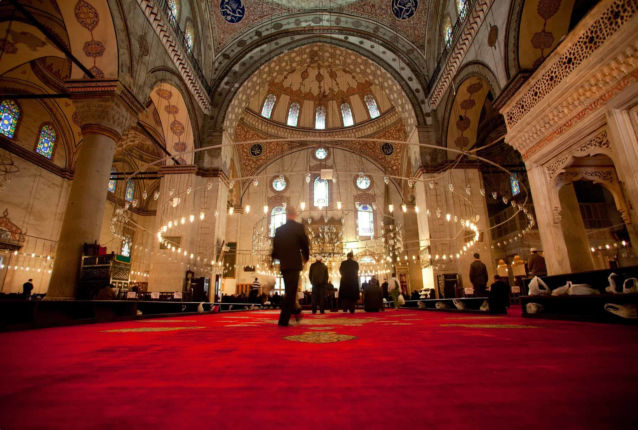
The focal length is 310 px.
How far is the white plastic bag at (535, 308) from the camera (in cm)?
410.2
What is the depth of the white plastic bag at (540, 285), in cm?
410.9
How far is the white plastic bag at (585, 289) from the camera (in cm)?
335.2
